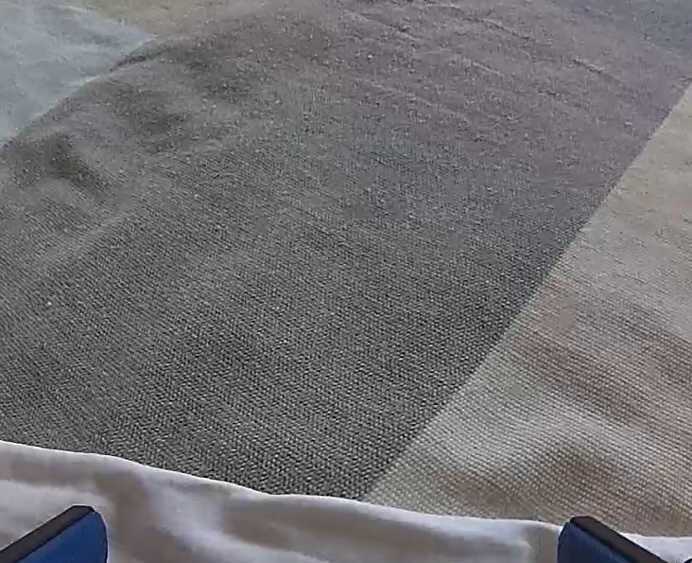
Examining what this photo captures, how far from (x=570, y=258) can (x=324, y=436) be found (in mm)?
98

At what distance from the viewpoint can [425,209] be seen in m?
0.24

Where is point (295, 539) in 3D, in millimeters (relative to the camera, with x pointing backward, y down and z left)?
(-167, 64, 13)

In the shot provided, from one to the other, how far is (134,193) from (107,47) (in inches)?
5.09

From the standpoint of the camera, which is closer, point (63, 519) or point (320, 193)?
point (63, 519)

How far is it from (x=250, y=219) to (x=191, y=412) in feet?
0.25

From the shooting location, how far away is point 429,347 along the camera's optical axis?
0.20 metres

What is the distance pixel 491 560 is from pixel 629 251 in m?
0.11

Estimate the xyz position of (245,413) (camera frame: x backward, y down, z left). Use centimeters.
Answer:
(-19.5, 3.7, 2.8)

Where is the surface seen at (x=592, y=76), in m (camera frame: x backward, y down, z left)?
(-0.285, -0.091, -0.106)

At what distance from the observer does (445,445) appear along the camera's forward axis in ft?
0.60

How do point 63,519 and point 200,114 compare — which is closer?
point 63,519

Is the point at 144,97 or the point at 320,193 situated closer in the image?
the point at 320,193

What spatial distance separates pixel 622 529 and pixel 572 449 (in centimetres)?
2.6

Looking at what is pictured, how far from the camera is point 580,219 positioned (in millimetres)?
230

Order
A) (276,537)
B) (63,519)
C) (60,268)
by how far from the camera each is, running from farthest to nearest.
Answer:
(60,268) → (276,537) → (63,519)

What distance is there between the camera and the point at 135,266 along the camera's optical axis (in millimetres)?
238

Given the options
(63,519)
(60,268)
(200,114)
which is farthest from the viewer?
(200,114)

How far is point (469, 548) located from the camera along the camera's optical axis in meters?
0.16

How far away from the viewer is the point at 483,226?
0.761 ft

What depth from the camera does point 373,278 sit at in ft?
0.73

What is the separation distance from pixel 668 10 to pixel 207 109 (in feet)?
0.78

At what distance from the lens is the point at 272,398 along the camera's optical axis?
198mm
